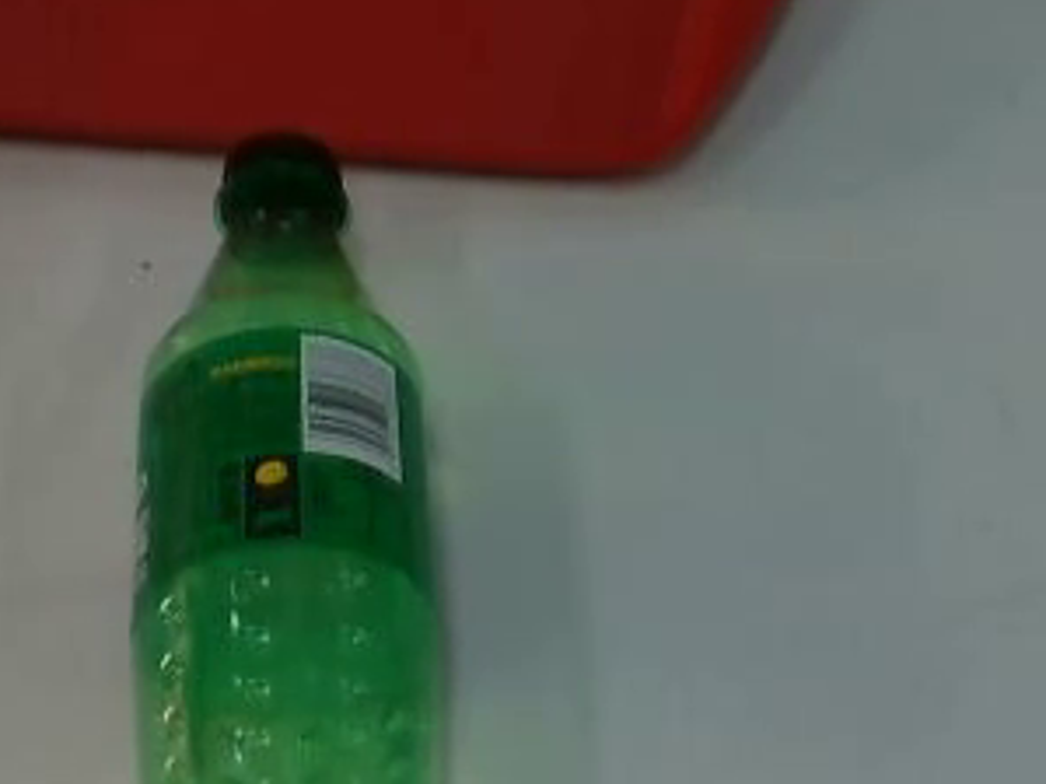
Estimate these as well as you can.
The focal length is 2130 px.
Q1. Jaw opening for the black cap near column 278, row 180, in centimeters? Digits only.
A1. 2.7

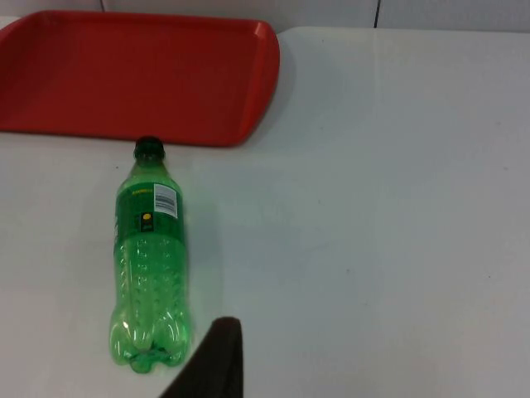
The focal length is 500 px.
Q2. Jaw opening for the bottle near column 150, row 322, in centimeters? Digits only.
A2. 6.0

